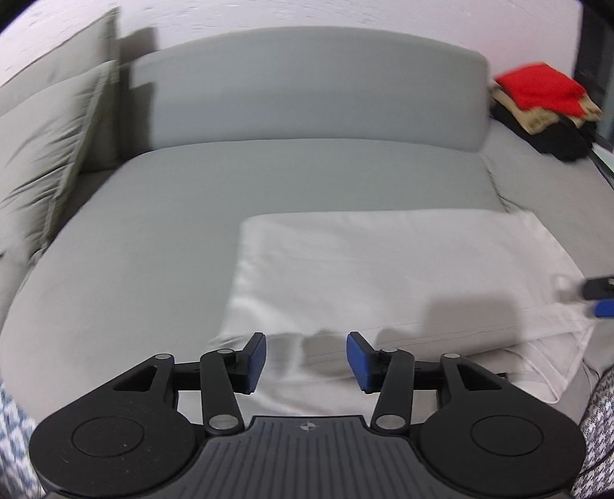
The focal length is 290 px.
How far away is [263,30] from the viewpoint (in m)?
0.450

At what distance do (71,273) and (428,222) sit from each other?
0.506 meters

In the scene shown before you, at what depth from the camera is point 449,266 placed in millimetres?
291

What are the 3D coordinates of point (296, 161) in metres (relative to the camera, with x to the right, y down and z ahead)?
(-0.027, -0.181, 0.454)

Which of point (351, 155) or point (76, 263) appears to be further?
point (351, 155)

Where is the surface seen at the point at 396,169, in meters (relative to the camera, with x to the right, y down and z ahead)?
(0.138, -0.163, 0.434)

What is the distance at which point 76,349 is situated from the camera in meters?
0.225

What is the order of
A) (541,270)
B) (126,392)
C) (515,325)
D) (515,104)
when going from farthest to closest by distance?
(515,104) → (541,270) → (515,325) → (126,392)

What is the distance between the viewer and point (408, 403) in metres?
0.067

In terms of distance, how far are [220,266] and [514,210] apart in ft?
1.493

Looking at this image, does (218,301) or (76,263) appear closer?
(218,301)

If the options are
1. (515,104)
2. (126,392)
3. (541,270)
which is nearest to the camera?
(126,392)

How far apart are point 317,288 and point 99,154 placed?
66.7 cm

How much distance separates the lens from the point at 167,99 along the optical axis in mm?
522

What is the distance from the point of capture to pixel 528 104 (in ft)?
1.223

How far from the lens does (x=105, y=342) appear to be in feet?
0.765

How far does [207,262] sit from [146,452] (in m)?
0.278

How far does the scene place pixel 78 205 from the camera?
0.432m

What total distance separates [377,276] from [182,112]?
1.889 feet

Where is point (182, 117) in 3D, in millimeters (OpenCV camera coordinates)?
(-298, -348, 540)

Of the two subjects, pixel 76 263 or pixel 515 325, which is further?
pixel 76 263

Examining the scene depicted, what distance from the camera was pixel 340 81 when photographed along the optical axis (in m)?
0.484

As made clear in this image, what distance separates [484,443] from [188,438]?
0.066 meters
